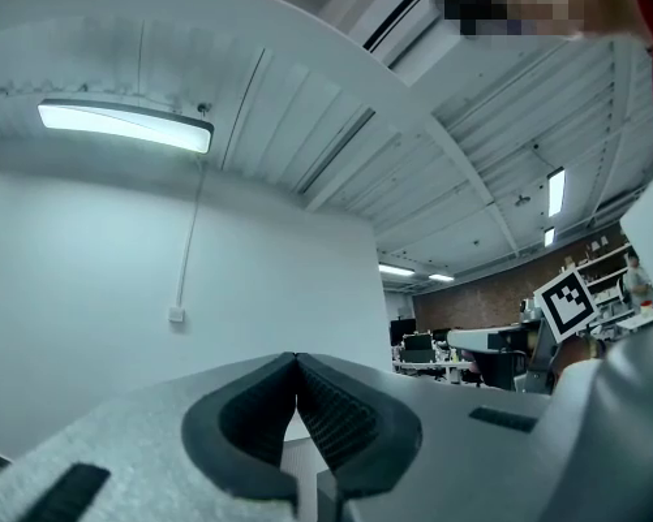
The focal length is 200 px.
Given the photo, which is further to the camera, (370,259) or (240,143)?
(370,259)

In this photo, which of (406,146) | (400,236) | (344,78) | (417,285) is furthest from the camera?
(417,285)

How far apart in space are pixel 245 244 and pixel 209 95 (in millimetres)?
1110

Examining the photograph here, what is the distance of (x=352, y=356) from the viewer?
1.713 m

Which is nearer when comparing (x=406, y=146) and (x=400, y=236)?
(x=406, y=146)

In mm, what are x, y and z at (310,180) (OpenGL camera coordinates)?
(-141, 799, -1846)

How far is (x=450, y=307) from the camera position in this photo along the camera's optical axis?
5.285 m

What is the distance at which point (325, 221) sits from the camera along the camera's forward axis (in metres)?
2.086

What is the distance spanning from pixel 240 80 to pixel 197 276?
1.324 meters

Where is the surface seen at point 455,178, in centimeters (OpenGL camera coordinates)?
(145.6, 89.3, -194.1)

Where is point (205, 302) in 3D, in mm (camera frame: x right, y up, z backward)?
(-792, -283, -1131)

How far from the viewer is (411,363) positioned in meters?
3.704

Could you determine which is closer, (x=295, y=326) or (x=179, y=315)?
(x=179, y=315)

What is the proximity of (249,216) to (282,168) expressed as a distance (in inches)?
21.51

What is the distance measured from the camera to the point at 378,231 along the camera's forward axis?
299.0 cm

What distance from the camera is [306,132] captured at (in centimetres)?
133.7

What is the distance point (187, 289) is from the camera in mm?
1081

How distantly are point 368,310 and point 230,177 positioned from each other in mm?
1881

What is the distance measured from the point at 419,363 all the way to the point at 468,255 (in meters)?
2.740

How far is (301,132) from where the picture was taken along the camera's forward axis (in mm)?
1330

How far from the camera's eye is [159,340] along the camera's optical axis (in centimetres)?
88.1

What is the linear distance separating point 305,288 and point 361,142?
1304 mm

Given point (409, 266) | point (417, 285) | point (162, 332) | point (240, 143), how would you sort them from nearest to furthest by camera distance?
point (162, 332) < point (240, 143) < point (409, 266) < point (417, 285)
